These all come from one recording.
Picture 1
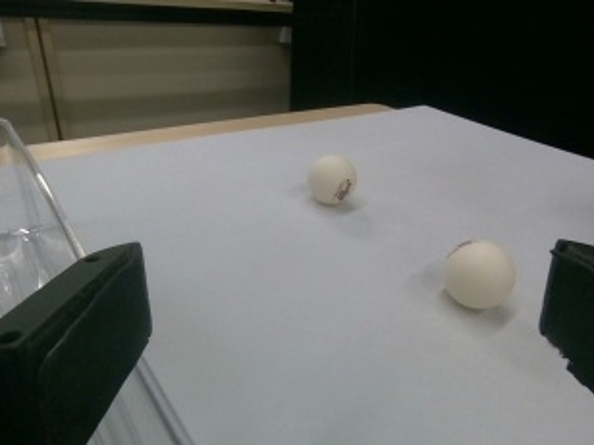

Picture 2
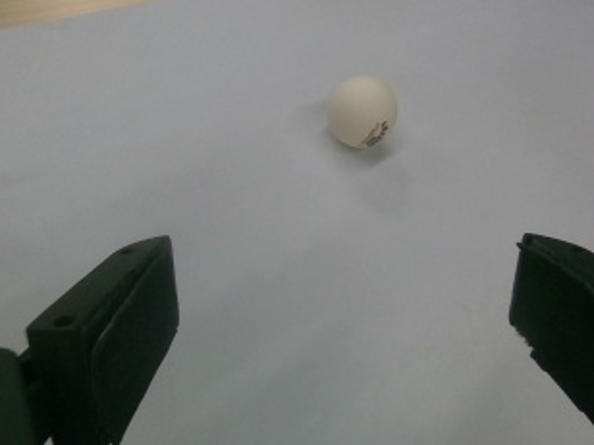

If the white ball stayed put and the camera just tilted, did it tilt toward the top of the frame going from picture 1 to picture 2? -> No
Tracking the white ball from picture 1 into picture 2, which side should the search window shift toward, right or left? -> Left
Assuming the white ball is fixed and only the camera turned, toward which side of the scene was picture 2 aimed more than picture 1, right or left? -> Right
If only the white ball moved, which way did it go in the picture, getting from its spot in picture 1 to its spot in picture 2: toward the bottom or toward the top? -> Toward the top
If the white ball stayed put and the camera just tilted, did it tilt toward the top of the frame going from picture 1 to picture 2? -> No
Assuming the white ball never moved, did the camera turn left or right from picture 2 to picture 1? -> Left
